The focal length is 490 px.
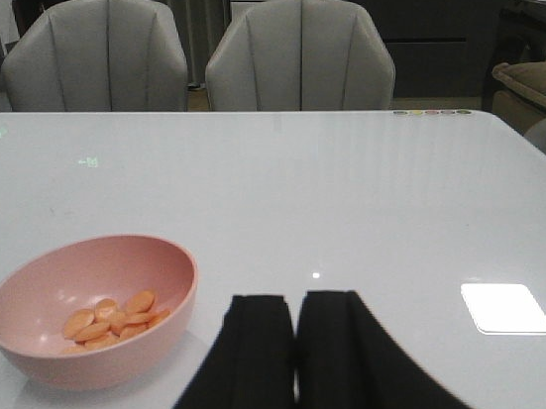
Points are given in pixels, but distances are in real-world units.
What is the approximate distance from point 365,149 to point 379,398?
25.39 inches

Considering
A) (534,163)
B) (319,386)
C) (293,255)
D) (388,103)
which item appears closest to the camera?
(319,386)

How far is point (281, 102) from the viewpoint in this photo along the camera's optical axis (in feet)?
4.111

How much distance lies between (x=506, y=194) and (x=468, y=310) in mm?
232

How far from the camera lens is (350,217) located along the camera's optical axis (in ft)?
1.707

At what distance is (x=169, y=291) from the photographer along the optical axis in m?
0.371

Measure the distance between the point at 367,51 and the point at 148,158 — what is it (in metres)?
0.667

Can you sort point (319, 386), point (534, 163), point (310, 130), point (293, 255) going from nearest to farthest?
point (319, 386) → point (293, 255) → point (534, 163) → point (310, 130)

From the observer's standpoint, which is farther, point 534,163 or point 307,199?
point 534,163

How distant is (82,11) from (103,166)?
0.803m

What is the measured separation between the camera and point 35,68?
4.059ft

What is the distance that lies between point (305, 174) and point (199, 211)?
0.512 ft

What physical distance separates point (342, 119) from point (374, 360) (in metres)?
0.775

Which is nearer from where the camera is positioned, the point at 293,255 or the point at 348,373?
the point at 348,373

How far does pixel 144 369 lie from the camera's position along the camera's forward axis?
29.3 centimetres

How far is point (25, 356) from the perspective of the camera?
10.47 inches

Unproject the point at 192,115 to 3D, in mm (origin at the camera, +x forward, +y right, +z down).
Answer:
(872, -143, -159)

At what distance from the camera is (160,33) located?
1.228m

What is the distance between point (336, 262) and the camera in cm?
44.3

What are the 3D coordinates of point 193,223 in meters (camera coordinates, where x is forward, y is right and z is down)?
(0.519, -0.084, 0.020)

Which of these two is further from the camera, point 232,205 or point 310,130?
point 310,130

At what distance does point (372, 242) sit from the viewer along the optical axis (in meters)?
0.475

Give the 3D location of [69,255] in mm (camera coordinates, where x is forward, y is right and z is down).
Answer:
(366, -149, 37)
